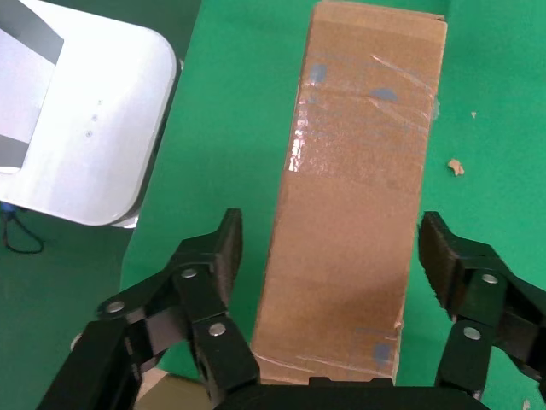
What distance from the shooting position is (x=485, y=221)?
1.146 feet

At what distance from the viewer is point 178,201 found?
406 mm

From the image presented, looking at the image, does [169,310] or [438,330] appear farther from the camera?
[438,330]

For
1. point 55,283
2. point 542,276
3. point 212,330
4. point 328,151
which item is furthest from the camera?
point 55,283

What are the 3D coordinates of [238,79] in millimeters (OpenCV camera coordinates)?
(-36, -136, 408)

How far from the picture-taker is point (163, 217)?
408 mm

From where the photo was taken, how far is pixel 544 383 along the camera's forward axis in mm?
93

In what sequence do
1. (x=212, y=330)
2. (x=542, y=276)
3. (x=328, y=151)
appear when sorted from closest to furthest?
(x=212, y=330), (x=328, y=151), (x=542, y=276)

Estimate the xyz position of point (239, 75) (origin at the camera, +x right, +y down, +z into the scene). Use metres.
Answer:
(-0.035, -0.139, 0.408)

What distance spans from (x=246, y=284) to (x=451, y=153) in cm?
24.8

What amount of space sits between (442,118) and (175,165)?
0.285 meters

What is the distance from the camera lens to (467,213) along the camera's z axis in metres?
0.353

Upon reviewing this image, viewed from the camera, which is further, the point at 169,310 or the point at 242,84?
the point at 242,84

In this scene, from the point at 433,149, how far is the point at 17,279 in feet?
3.851

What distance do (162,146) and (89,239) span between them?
0.801 m

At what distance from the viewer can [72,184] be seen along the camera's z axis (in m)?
0.651

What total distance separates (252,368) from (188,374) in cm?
32.3

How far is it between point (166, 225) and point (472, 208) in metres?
0.315

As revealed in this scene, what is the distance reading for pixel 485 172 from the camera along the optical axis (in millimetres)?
354

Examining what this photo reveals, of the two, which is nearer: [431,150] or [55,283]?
[431,150]

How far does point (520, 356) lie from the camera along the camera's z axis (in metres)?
0.102

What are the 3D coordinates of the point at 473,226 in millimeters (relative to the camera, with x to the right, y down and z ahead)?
(199, 22, 351)

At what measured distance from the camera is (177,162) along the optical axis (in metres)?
0.410
